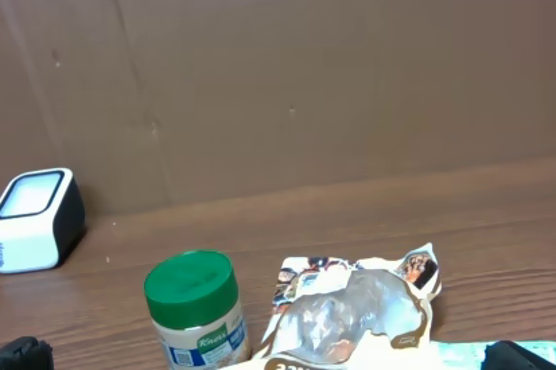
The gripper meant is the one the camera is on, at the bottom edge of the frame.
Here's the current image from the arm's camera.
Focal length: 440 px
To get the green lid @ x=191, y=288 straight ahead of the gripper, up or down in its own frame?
Down.
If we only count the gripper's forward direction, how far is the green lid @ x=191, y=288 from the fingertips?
6.9 in.
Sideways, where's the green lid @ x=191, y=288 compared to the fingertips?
Left: 2.3 in.
